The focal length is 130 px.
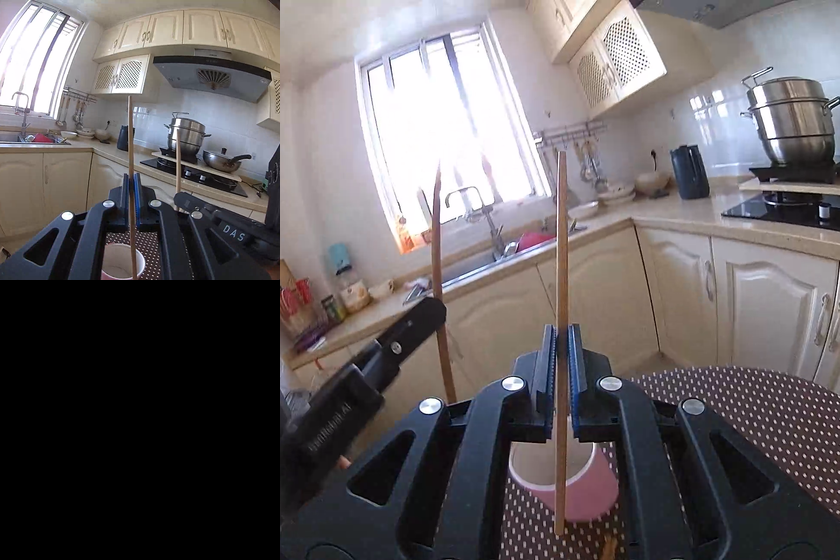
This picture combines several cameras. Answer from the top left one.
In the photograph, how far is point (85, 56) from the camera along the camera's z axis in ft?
4.162

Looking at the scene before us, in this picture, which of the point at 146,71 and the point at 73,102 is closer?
the point at 146,71

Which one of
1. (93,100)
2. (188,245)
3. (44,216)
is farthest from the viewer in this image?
(93,100)

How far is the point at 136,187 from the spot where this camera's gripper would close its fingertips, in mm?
31

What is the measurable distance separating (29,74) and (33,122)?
20.39 inches

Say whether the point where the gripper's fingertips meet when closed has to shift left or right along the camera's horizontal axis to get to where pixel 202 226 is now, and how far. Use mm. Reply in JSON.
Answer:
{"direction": "right", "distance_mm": 45}

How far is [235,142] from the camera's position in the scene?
3.170 feet

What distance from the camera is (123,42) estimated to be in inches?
44.30

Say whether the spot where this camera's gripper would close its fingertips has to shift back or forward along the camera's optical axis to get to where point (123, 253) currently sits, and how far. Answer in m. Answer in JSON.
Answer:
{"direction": "forward", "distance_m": 0.037}

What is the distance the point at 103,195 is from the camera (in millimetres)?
973

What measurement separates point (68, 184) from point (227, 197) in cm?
105.6

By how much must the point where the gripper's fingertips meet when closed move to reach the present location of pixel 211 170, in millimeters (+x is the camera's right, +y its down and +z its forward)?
(447, 142, 579)

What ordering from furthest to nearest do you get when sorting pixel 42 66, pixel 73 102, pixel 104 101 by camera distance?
pixel 104 101 → pixel 73 102 → pixel 42 66

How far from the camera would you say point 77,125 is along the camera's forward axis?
1.431 m

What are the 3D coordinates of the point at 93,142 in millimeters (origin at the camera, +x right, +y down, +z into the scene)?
(-450, 25, 1249)

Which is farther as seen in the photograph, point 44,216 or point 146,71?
point 146,71

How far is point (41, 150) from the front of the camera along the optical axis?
25.60 inches

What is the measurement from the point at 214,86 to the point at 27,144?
1.414 meters

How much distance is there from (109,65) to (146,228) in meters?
1.636

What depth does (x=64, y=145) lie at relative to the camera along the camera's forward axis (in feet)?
2.787

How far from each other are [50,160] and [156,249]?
789 mm

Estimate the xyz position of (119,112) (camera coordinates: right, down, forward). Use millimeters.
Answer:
(-254, -351, 1643)

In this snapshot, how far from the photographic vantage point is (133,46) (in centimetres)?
105.5

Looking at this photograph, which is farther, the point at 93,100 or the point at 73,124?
the point at 93,100

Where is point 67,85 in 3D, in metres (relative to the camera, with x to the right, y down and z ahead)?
(-0.775, -0.611, 1.210)

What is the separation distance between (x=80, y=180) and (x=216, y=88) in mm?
1348

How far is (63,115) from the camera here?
1257 mm
